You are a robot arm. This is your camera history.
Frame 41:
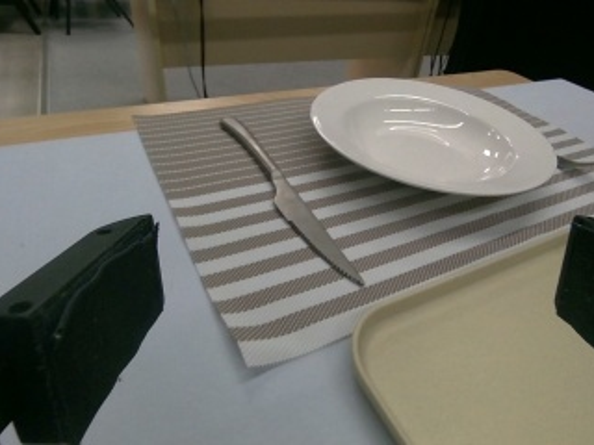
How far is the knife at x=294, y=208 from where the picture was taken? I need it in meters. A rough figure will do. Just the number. 0.30
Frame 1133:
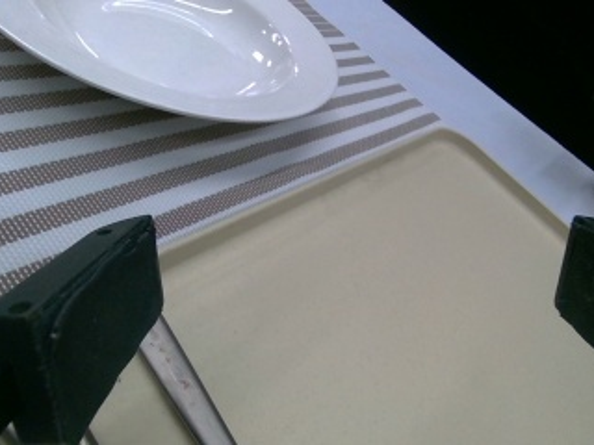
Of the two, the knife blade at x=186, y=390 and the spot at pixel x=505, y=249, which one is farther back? spot at pixel x=505, y=249
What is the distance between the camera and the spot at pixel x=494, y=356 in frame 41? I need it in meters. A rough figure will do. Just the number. 0.21
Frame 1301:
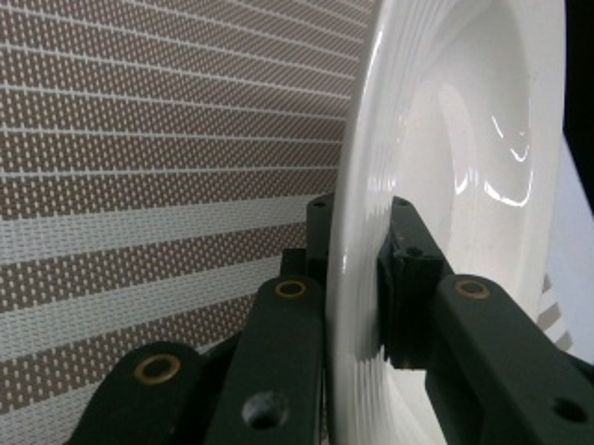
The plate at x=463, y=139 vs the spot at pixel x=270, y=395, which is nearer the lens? spot at pixel x=270, y=395
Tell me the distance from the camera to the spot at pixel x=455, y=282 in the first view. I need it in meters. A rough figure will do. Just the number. 0.24
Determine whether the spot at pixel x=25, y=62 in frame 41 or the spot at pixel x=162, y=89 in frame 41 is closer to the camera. spot at pixel x=162, y=89 in frame 41
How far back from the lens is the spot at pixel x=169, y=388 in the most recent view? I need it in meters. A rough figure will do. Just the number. 0.06
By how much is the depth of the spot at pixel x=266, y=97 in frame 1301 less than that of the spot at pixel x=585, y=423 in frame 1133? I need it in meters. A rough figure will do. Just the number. 0.03
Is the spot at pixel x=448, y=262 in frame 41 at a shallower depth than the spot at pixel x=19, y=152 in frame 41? yes
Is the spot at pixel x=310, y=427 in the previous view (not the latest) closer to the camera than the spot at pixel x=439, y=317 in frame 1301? no
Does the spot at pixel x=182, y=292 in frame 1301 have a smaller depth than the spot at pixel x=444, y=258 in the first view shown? yes
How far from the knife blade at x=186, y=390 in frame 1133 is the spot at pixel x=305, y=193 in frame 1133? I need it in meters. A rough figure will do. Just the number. 0.12
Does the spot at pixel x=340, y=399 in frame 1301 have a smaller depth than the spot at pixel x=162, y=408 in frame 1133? yes
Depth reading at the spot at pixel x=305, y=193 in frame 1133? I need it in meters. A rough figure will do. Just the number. 0.22
